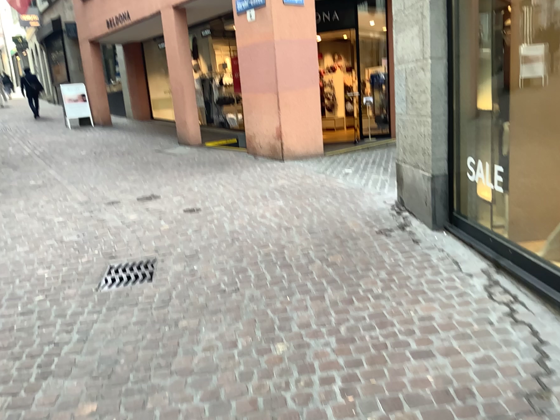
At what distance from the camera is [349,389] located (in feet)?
7.25

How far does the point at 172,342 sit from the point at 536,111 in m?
3.26

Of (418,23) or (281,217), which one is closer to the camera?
(418,23)

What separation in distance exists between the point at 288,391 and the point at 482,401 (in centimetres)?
80

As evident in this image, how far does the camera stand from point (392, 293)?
10.2 ft

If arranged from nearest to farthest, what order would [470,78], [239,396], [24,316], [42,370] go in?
1. [239,396]
2. [42,370]
3. [24,316]
4. [470,78]

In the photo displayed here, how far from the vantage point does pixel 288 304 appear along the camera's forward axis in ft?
10.0

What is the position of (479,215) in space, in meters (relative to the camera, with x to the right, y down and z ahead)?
(1.57, 0.04, 3.99)

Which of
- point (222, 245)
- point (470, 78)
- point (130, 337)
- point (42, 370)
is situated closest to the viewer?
point (42, 370)

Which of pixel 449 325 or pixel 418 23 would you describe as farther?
pixel 418 23

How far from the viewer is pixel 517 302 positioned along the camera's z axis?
2837 mm

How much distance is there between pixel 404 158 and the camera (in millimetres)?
4647

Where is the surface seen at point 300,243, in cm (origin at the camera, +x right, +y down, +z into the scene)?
(17, 27, 412)

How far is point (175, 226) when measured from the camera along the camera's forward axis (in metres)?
4.83

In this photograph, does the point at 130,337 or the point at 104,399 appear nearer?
the point at 104,399

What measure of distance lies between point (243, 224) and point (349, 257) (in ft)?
4.33

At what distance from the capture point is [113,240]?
15.0ft

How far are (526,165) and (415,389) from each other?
2.63 metres

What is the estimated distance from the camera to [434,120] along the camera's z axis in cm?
397

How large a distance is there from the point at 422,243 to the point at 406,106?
132 centimetres

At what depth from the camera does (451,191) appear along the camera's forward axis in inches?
162

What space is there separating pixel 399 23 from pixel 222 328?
3.19 m

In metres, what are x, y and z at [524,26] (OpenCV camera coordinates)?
(1.86, -1.40, 3.84)
